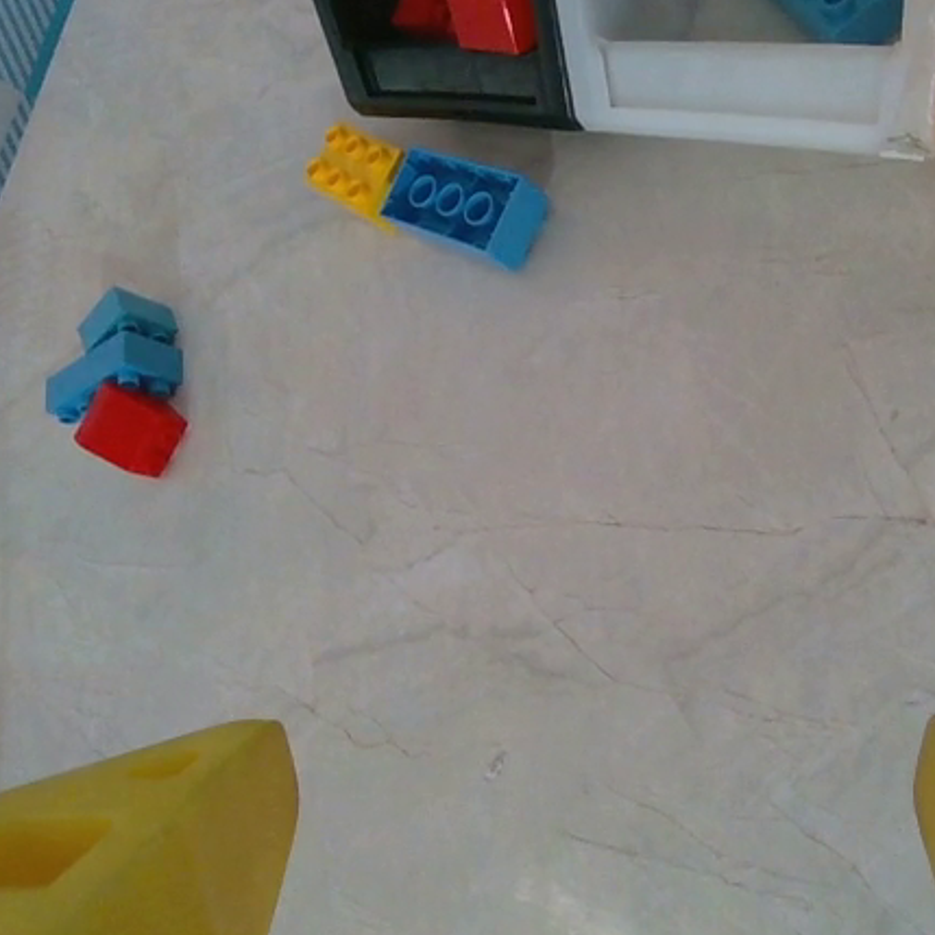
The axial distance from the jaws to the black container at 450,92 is 28 cm.
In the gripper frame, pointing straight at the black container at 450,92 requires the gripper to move up.
